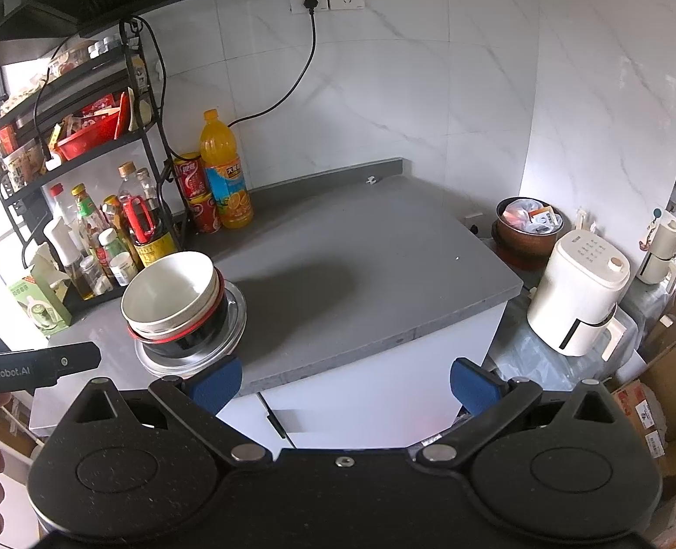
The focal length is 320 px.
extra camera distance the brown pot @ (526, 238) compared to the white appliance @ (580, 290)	27.8 centimetres.
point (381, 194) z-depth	79.6 centimetres.
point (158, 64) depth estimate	50.6 centimetres.
